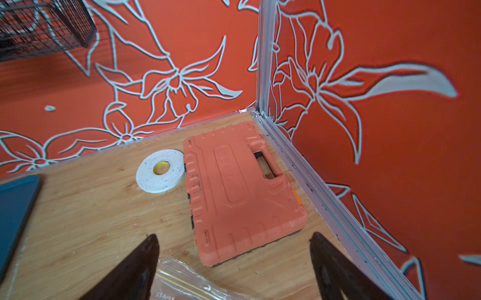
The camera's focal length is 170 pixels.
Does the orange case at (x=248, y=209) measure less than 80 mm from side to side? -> no
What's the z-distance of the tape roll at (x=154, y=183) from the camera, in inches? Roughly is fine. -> I'd estimate 16 in.
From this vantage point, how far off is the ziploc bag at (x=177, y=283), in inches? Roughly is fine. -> Its depth is about 11 in.
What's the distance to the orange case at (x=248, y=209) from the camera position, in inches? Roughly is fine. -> Around 11 in.
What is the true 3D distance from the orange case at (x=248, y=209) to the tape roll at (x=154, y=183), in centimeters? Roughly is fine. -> The distance is about 24 cm.
